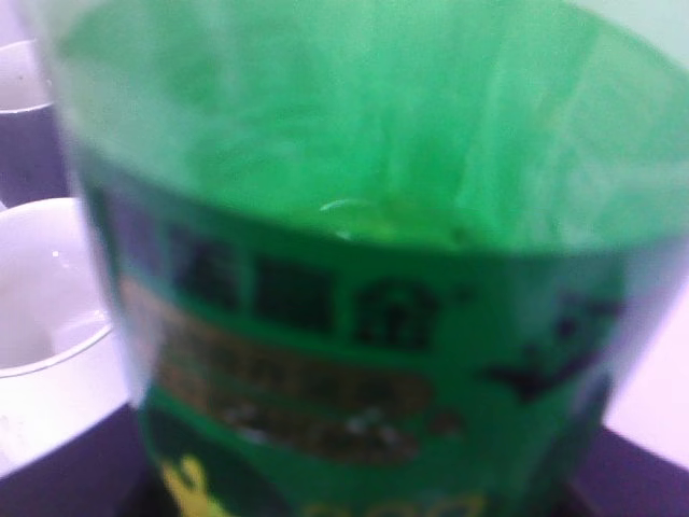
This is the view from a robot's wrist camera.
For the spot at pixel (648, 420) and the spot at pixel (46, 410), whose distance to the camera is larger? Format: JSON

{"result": "spot at pixel (648, 420)"}

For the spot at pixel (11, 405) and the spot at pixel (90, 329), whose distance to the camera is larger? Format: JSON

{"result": "spot at pixel (90, 329)"}

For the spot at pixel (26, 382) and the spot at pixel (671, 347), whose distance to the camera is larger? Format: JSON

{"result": "spot at pixel (671, 347)"}

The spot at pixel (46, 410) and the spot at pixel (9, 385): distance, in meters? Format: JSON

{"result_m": 0.016}

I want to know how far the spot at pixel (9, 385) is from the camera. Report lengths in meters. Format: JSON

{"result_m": 0.163}

